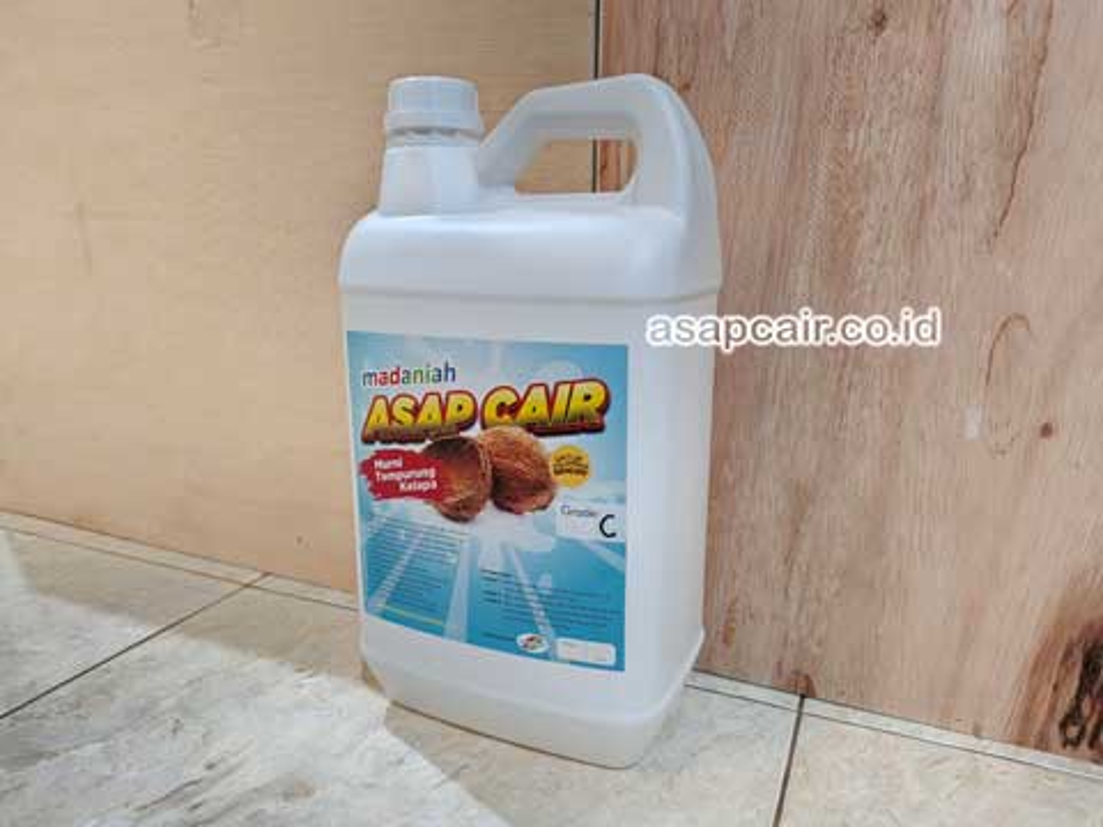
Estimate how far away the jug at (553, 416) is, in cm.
38.0
